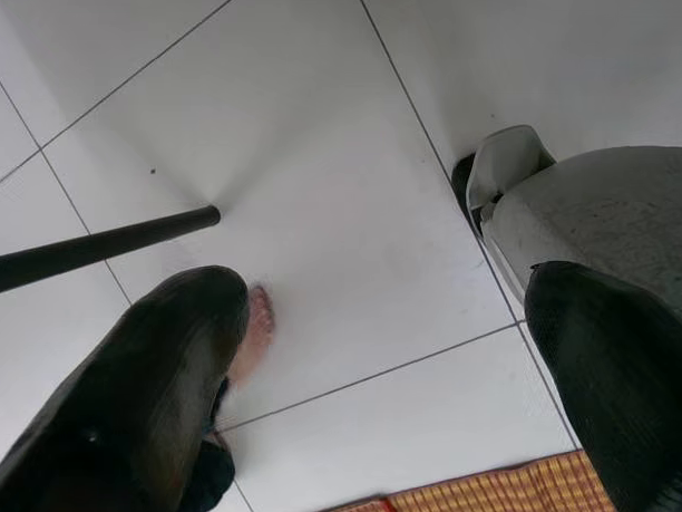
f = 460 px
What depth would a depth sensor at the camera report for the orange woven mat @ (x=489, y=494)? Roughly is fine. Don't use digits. Twenty-six inches
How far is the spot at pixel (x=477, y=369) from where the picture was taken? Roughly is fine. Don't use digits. Twenty-four inches
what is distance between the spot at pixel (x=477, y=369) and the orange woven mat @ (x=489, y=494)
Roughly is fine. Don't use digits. Eight inches
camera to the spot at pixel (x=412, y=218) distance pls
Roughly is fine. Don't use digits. Twenty-three inches
